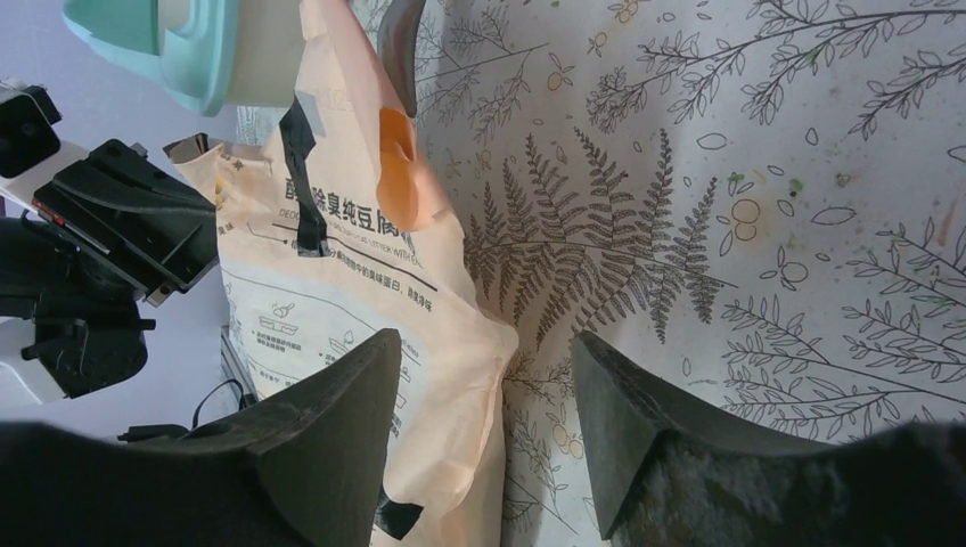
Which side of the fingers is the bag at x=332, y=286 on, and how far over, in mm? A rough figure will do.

Left 77 millimeters.

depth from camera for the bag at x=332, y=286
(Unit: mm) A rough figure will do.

246 millimeters.

